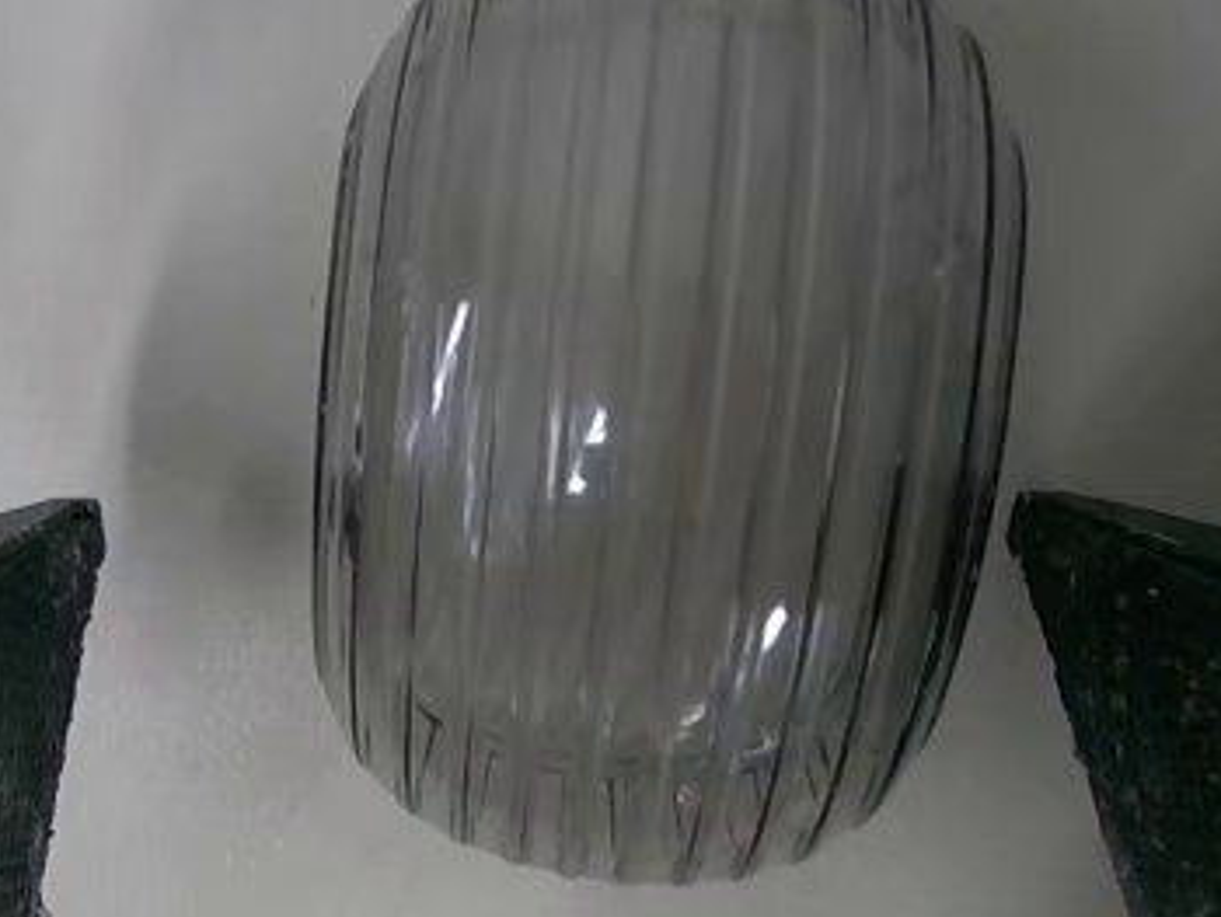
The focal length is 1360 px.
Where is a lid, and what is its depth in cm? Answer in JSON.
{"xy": [661, 308], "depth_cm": 7.8}
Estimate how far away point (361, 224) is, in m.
0.087
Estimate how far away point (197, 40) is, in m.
0.099
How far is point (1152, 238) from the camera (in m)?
0.089
